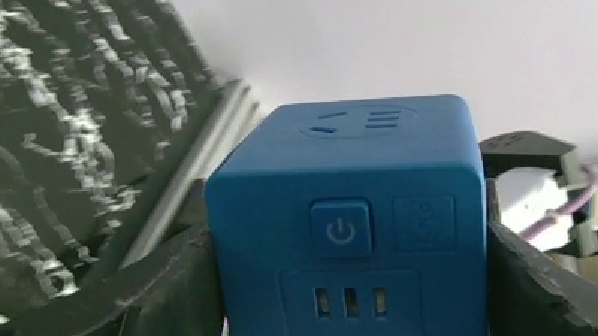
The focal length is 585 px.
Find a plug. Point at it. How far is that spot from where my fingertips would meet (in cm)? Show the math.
Where the fingertips would meet: at (357, 230), depth ≈ 14.9 cm
Plug: at (352, 241), depth ≈ 12.5 cm
Ahead = object depth − fingertip depth = 12.5 − 14.9 = -2.4 cm
Right of the fingertips ≈ -0.1 cm
Down from the fingertips ≈ -0.1 cm
Straight-line distance = √(ahead² + right² + down²) = √((-2.4)² + (-0.1)² + (-0.1)²) = 2.4 cm
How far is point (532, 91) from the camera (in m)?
0.836
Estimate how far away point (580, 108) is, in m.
0.845
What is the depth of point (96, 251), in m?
0.547
